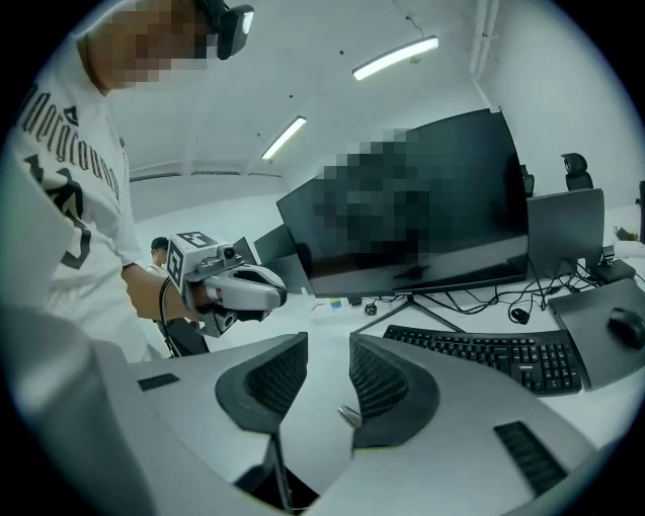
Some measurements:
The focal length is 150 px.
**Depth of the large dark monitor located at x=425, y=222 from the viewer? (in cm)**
I'd estimate 28.2 cm.

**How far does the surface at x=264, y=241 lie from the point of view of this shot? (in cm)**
Around 123.7 cm.

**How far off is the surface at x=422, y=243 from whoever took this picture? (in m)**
0.302 m.

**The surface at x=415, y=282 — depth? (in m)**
Roughly 0.341 m from the viewpoint.

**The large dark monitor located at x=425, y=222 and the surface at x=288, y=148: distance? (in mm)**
It's about 4371 mm.

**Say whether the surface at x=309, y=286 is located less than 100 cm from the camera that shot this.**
yep

